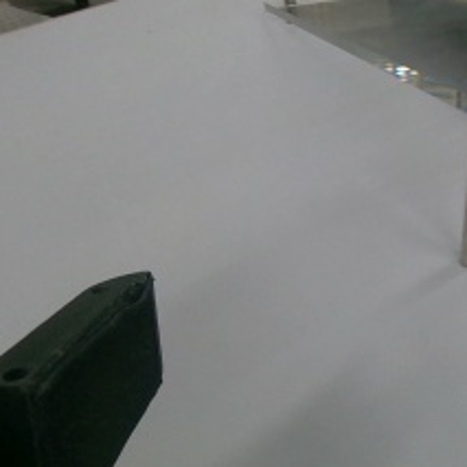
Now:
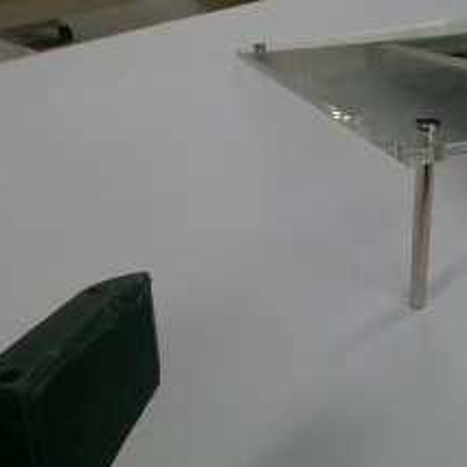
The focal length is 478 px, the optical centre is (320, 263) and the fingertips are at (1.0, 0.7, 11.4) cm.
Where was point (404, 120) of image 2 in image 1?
[460, 65]
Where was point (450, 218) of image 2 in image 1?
out of view
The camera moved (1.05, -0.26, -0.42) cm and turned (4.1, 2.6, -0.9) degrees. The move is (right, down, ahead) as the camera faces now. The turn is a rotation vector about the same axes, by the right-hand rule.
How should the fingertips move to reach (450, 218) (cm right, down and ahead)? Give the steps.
Same point in image 1: out of view, so can't triangulate
Depth ≈ 21.7 cm
Right of the camera = (x − centre x) × depth / focal length = (450 − 320) × 21.7 / 478 = 5.9 cm
Down from the camera = (y − centre y) × depth / focal length = (218 − 263) × 21.7 / 478 = -2.0 cm
Offset = (right, down, depth) − fingertips = (5.9, -2.0, 21.7) − (1.0, 0.7, 11.4) = (4.9, -2.7, 10.3) cm
Would the fingertips close on that exact spot? no
